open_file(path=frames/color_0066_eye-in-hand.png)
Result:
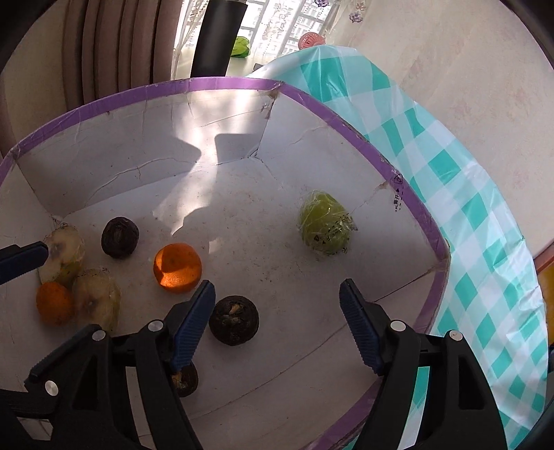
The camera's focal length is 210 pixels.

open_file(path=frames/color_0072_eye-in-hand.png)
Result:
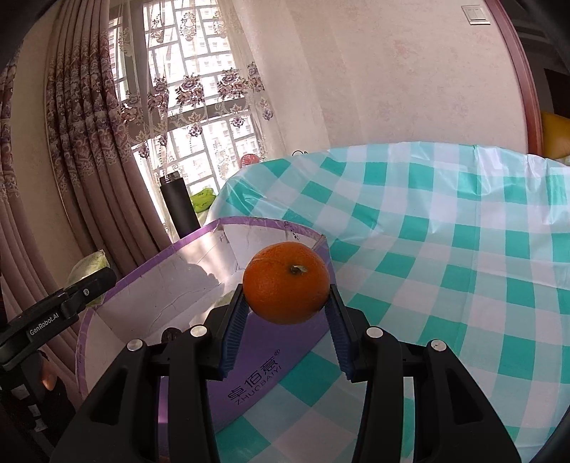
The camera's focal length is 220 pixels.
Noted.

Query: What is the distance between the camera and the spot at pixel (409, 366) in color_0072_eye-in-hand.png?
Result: 0.062 m
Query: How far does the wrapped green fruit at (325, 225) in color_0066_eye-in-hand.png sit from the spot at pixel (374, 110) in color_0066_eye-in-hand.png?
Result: 0.209 m
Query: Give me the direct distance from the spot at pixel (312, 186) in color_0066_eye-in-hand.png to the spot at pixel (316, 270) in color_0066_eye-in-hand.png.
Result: 0.093 m
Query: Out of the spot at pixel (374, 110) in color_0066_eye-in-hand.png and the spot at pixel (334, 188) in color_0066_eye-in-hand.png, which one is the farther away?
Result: the spot at pixel (374, 110) in color_0066_eye-in-hand.png
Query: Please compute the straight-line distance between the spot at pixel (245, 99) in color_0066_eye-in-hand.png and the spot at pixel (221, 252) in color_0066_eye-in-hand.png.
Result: 0.165 m
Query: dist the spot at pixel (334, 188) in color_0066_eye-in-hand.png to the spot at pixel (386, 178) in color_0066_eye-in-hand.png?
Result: 0.060 m
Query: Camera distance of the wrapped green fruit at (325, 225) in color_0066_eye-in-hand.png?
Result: 0.194 m
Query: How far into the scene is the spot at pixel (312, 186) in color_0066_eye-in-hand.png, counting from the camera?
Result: 0.236 m
